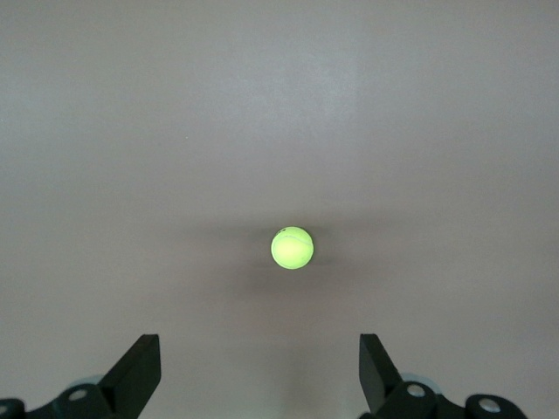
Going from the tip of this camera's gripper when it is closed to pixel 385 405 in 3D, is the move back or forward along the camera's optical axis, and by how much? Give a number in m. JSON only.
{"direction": "back", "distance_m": 0.064}

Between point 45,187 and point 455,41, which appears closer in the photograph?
point 455,41

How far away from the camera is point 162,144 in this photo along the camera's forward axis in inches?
21.10

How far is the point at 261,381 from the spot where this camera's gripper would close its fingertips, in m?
0.52

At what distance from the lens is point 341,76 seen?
500 millimetres

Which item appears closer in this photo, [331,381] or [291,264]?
[291,264]

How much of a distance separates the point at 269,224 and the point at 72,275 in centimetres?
36.4

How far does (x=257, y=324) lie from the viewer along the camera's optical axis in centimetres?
59.4

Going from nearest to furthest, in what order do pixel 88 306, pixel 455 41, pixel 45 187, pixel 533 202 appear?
pixel 455 41 → pixel 533 202 → pixel 45 187 → pixel 88 306

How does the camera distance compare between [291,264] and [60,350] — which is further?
[60,350]

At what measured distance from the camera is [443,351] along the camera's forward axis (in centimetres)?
58.4

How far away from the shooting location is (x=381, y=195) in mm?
534

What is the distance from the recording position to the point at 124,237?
57.4 cm

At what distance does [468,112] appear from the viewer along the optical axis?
1.644 ft

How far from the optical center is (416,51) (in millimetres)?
487

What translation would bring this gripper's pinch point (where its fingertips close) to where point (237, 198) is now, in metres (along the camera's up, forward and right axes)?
(0.086, 0.384, -0.063)

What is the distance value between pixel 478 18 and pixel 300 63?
0.840 feet

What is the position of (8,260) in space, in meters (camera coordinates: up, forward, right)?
(-0.084, 0.594, -0.485)

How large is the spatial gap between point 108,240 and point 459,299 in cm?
60.2

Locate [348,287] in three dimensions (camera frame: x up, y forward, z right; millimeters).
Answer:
(-125, 570, 112)

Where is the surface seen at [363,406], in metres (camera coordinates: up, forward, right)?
(-0.353, 0.614, 0.149)

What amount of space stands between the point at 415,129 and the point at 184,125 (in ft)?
1.16

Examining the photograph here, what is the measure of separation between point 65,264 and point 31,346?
0.19 meters

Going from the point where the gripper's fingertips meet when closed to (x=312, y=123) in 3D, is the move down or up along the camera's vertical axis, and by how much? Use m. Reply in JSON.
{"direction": "up", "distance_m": 0.199}

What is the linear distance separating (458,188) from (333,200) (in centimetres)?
19.5

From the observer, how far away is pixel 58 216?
0.57 m

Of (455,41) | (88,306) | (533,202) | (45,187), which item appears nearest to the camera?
(455,41)
